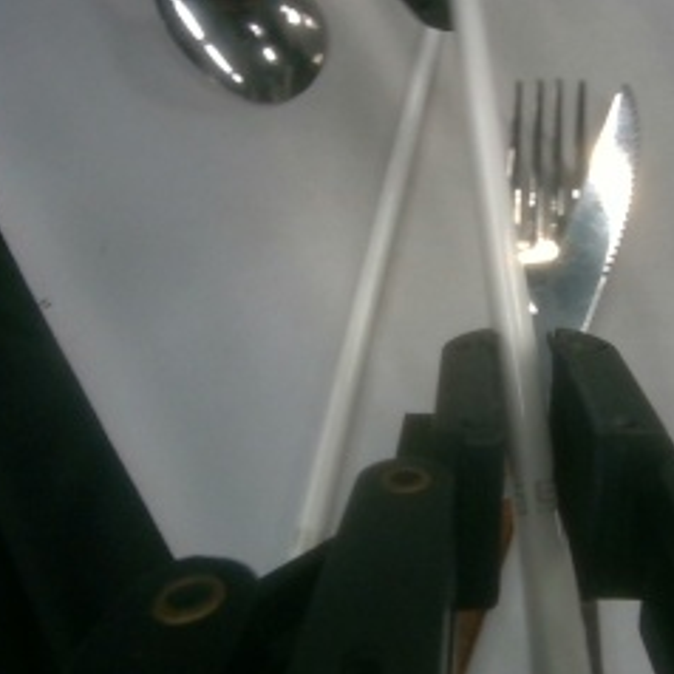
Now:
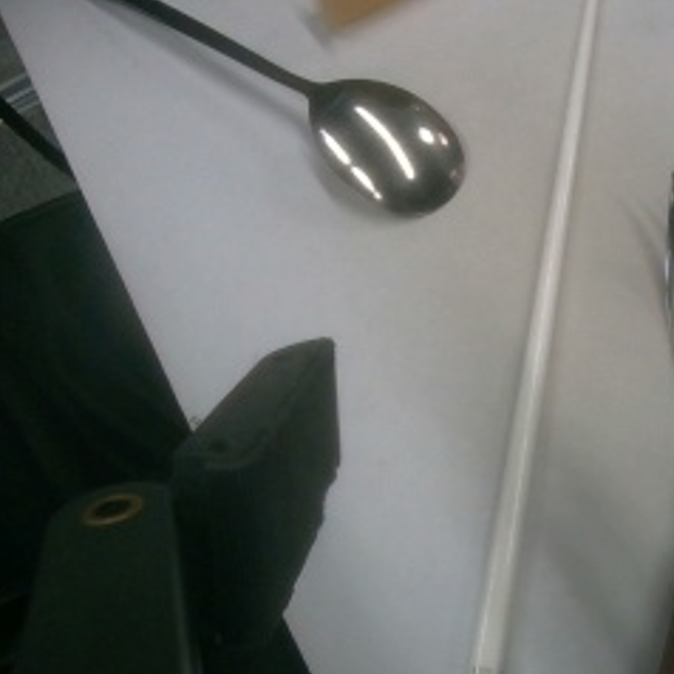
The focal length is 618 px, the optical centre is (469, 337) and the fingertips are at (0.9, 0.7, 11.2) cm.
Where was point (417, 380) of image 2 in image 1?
[261, 274]
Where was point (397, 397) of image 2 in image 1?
[242, 290]
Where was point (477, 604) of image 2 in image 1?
[305, 476]
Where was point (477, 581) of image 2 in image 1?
[307, 456]
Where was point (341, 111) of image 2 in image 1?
out of view
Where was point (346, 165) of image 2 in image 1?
[198, 40]
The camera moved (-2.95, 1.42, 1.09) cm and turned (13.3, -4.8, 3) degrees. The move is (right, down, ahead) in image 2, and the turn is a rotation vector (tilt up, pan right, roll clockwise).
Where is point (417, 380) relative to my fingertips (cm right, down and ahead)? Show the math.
In image 1: (261, 274)
Lens distortion: small
Without the rotation = (261, 274) rotated by (-13.3, 4.8, -3) degrees = (317, 427)
Shift in x = 317 - 417 = -100 px
Pixels from centre = 317 - 469 = -152 px
Depth = (focal length * move right - pixels from centre * move ahead) / shift = (618 * (-2.95) - (-152) * 1.09) / (-100) = (-1823.1 - (-165.68)) / (-100) = -1657.42 / (-100) = 16.6 cm
Right of the camera = (x - centre x) * depth / focal length = (417 - 469) * 16.6 / 618 = -1.4 cm
Down from the camera = (y - centre y) * depth / focal length = (380 - 337) * 16.6 / 618 = 1.2 cm
Offset = (right, down, depth) - fingertips = (-1.4, 1.2, 16.6) - (0.9, 0.7, 11.2) = (-2.3, 0.5, 5.4) cm
Is that point where the fingertips would close? no
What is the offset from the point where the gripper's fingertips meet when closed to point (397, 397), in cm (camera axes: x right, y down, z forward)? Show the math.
In image 1: (242, 290)
Lens distortion: small
Without the rotation = (242, 290) rotated by (-13.3, 4.8, -3) degrees = (299, 444)
Shift in x = 299 - 397 = -98 px
Pixels from centre = 299 - 469 = -170 px
Depth = (focal length * move right - pixels from centre * move ahead) / shift = (618 * (-2.95) - (-170) * 1.09) / (-98) = (-1823.1 - (-185.3)) / (-98) = -1637.8 / (-98) = 16.7 cm
Right of the camera = (x - centre x) * depth / focal length = (397 - 469) * 16.7 / 618 = -1.9 cm
Down from the camera = (y - centre y) * depth / focal length = (397 - 337) * 16.7 / 618 = 1.6 cm
Offset = (right, down, depth) - fingertips = (-1.9, 1.6, 16.7) - (0.9, 0.7, 11.2) = (-2.8, 0.9, 5.5) cm
Is that point where the fingertips would close? no
